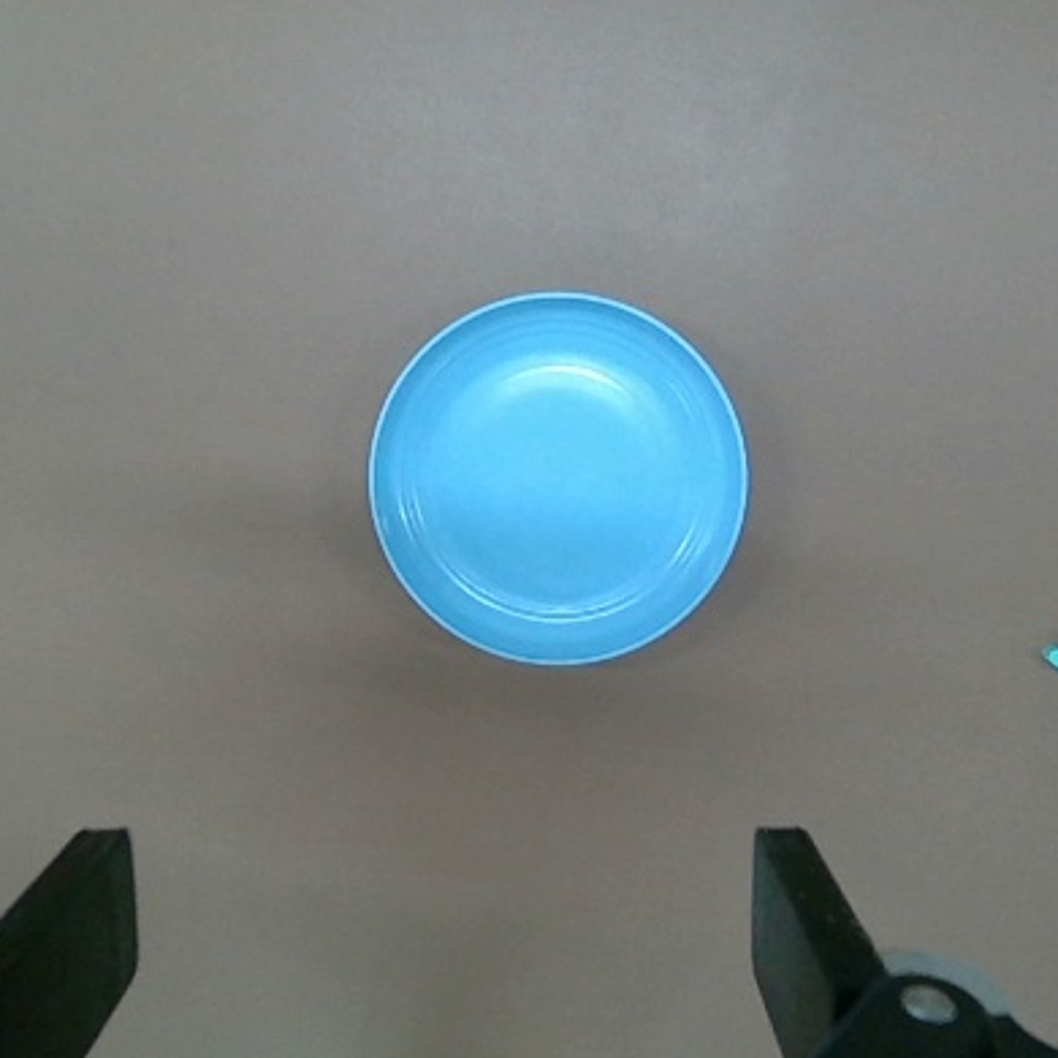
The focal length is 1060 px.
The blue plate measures 0.20 metres across.
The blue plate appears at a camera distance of 0.56 metres.
